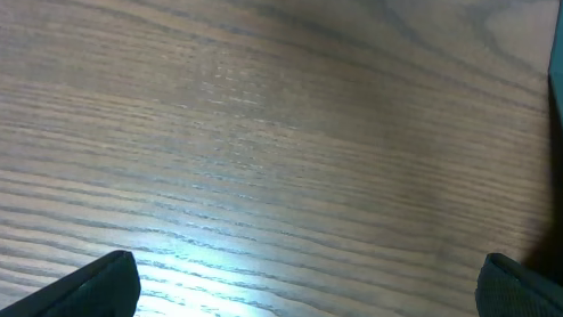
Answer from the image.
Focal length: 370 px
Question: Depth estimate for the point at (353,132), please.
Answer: 0.267 m.

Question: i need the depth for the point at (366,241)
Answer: 0.270 m.

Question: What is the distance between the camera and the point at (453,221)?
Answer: 0.273 m.

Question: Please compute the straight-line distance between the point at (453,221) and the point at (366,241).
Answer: 0.068 m.

